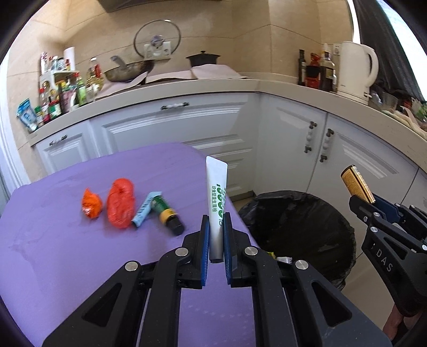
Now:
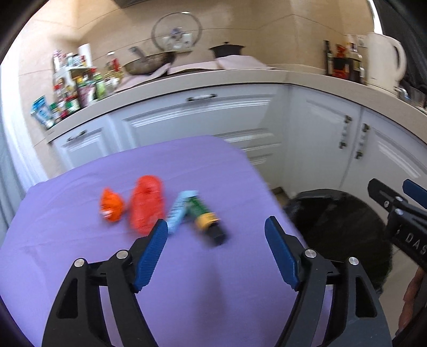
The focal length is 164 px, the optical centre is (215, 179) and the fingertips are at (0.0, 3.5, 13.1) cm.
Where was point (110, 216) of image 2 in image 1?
[90, 213]
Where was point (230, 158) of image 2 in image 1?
[194, 163]
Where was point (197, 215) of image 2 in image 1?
[161, 210]
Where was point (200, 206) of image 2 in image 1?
[162, 203]
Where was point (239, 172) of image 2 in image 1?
[201, 175]
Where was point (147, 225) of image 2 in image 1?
[119, 220]
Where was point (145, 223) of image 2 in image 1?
[118, 217]
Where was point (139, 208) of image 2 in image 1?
[114, 205]
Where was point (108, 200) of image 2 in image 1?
[89, 199]
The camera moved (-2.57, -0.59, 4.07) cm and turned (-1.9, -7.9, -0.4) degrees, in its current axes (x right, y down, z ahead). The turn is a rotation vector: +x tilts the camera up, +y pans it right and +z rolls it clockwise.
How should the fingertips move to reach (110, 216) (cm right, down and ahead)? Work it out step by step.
Same point in image 1: (90, 213)
Lens distortion: too large to triangulate
Depth by eye: about 19.0 cm
Right of the camera: about -14.7 cm
Down from the camera: about 5.2 cm
Offset = (right, down, depth) - fingertips = (-14.7, 5.2, 19.0) - (0.0, 3.5, 13.1) = (-14.7, 1.7, 5.9) cm
Would closing now pinch that exact spot? no
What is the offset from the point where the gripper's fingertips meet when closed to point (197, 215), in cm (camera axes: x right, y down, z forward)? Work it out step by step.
Same point in image 1: (161, 210)
Lens distortion: too large to triangulate
Depth by eye: about 18.6 cm
Right of the camera = (x - centre x) * depth / focal length = (197 - 215) * 18.6 / 164 = -2.0 cm
Down from the camera = (y - centre y) * depth / focal length = (215 - 179) * 18.6 / 164 = 4.1 cm
Offset = (right, down, depth) - fingertips = (-2.0, 4.1, 18.6) - (0.0, 3.5, 13.1) = (-2.0, 0.6, 5.5) cm
Would closing now pinch that exact spot? no
